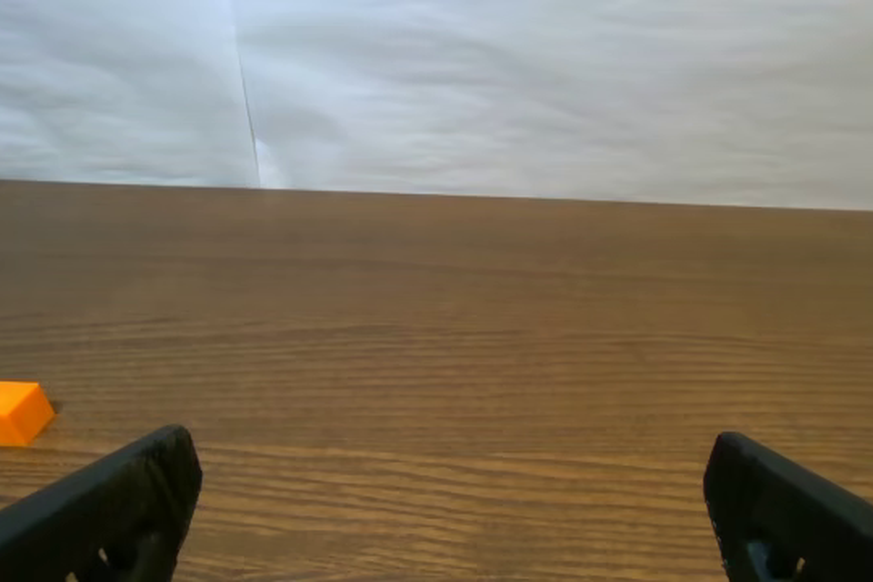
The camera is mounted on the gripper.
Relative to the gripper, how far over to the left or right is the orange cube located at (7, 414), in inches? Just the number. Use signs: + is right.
-9.9
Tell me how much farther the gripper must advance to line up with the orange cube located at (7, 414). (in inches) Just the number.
5.9
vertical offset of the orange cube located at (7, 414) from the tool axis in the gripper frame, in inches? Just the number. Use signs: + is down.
4.9
